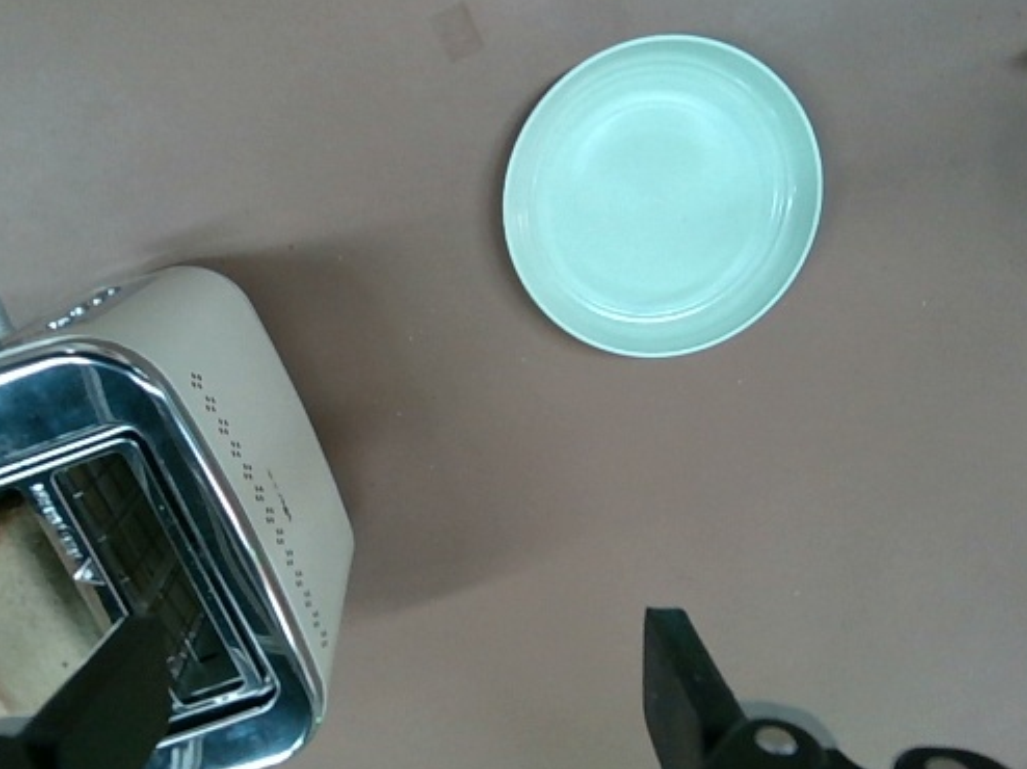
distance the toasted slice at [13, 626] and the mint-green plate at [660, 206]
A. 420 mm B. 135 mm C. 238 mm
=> A.
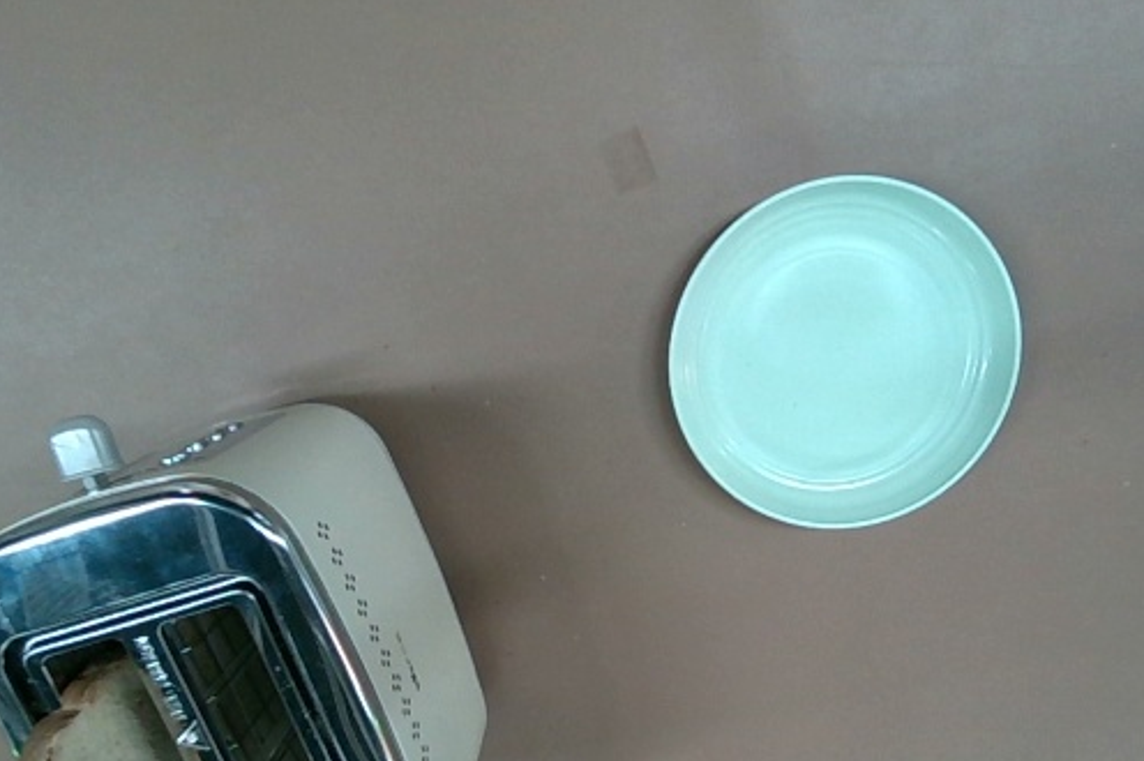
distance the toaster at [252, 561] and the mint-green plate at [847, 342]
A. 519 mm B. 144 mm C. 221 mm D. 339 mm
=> D.
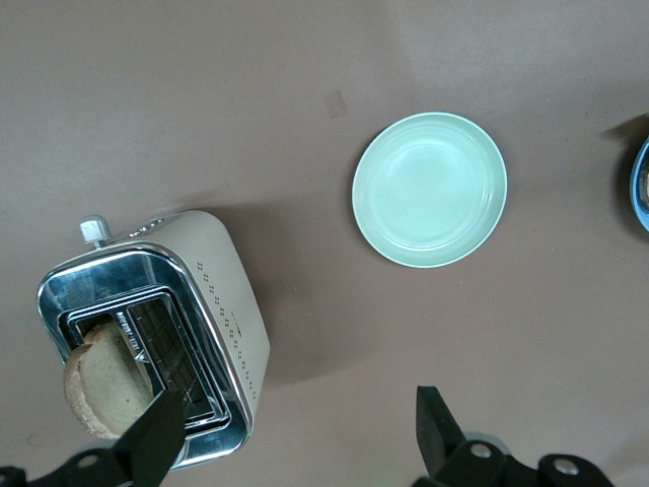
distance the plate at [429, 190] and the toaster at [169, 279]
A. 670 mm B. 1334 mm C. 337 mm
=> C.
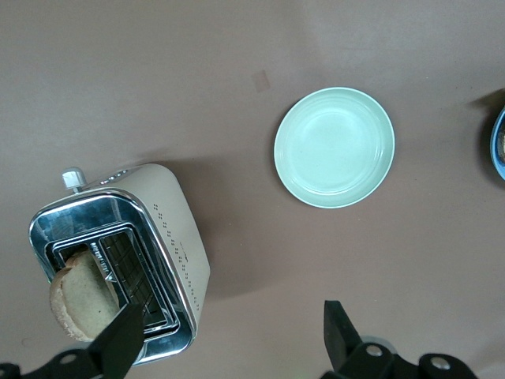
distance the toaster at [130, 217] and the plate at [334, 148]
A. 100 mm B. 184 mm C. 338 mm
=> C.
